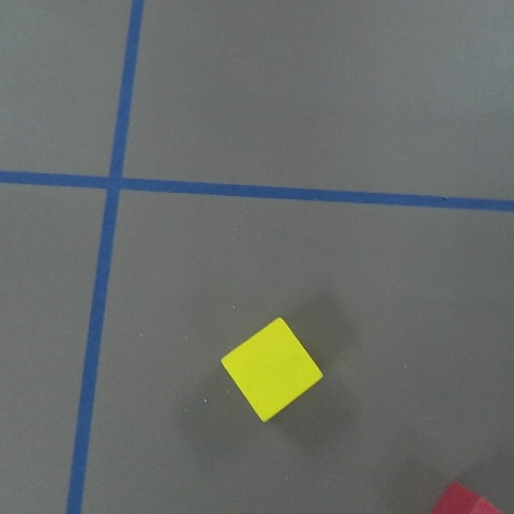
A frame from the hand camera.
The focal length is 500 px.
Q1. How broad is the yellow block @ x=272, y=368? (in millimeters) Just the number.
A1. 45

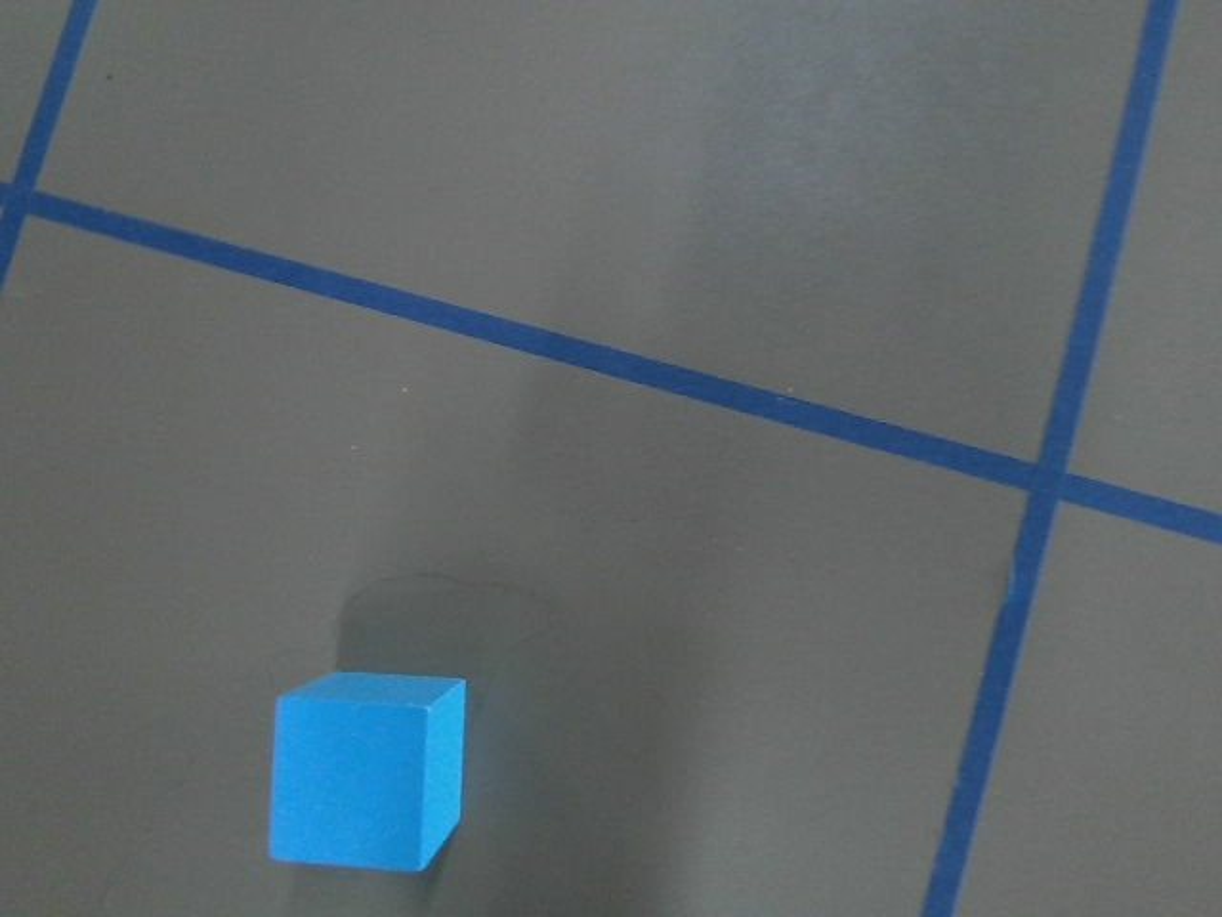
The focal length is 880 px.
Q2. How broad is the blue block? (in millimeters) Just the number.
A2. 63

